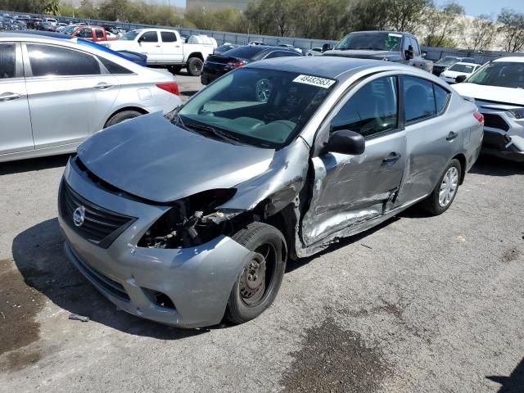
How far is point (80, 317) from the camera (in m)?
3.07
